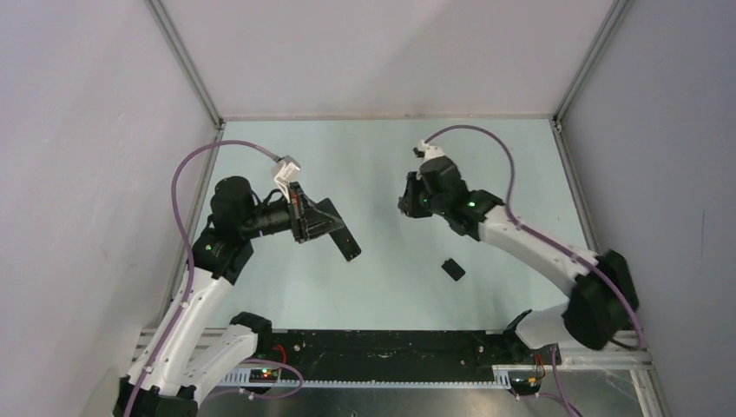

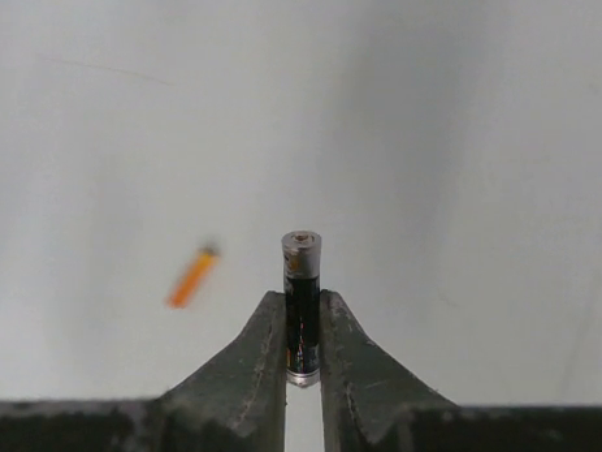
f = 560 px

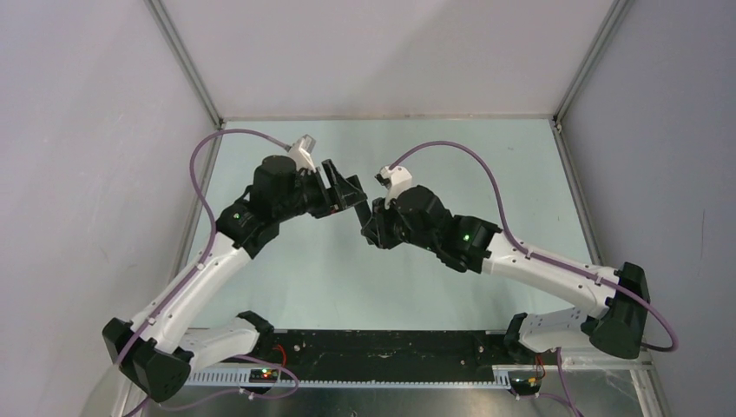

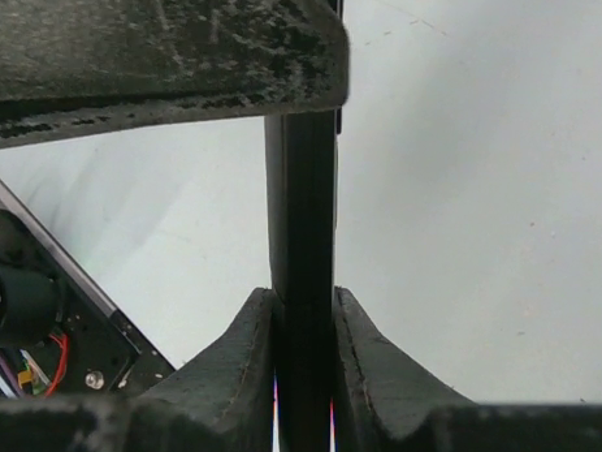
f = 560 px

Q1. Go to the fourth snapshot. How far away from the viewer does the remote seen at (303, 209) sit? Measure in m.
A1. 0.104 m

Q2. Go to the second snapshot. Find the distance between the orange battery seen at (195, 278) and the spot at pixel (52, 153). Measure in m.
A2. 0.148 m

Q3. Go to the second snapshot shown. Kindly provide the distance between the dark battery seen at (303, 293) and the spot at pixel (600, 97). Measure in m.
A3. 0.216 m

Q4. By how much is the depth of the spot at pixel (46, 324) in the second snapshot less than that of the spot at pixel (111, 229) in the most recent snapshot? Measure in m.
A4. 0.065 m

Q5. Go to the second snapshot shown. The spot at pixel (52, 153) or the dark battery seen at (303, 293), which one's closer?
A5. the dark battery seen at (303, 293)

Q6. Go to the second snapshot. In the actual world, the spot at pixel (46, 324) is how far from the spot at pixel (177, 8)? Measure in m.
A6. 0.239 m

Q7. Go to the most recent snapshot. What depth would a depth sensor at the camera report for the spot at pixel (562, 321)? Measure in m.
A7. 0.328 m

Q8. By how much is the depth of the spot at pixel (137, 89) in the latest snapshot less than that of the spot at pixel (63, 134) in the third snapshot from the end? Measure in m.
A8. 0.320 m

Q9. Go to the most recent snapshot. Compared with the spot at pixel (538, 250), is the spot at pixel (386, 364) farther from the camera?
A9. no

